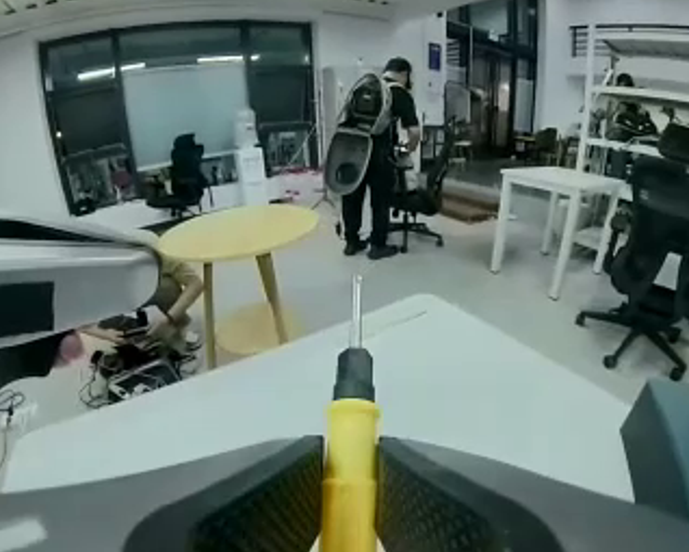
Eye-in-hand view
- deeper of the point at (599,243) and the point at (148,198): The point at (148,198)
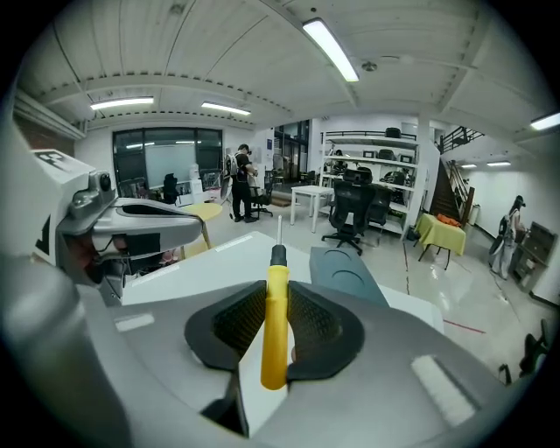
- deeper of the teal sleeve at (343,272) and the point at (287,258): The point at (287,258)
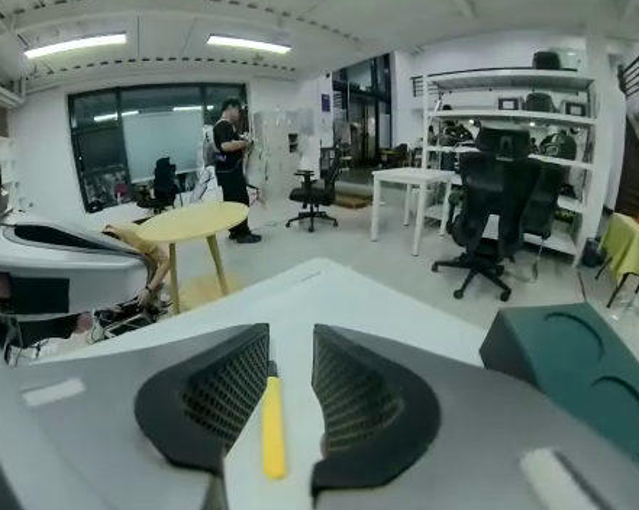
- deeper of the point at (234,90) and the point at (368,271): The point at (234,90)
